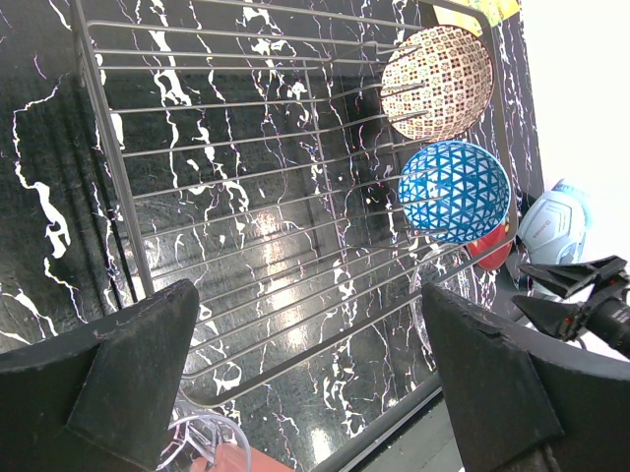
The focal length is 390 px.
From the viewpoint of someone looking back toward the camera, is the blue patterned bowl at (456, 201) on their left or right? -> left
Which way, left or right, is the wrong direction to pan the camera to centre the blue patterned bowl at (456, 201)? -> left
